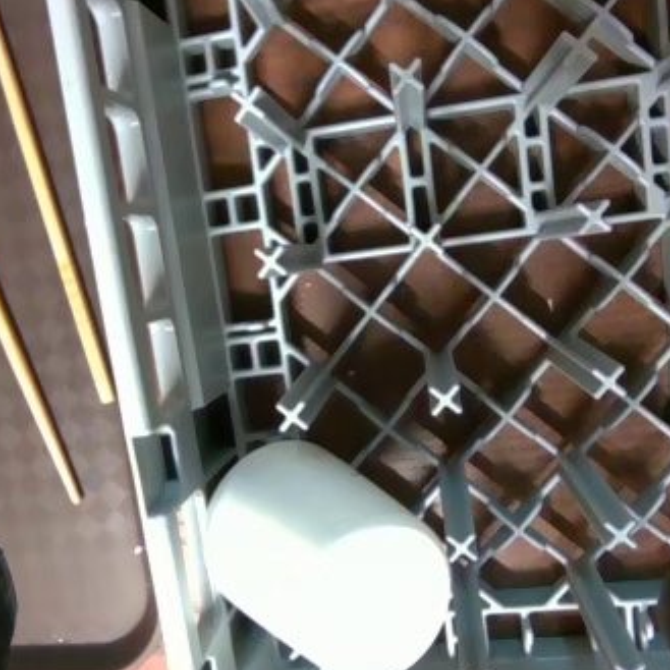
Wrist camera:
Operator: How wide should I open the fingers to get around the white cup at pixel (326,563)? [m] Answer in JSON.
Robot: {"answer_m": 0.064}
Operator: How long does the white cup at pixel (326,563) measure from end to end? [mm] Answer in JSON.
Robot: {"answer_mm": 100}
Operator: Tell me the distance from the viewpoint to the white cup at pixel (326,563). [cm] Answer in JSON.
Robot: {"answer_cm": 21.3}
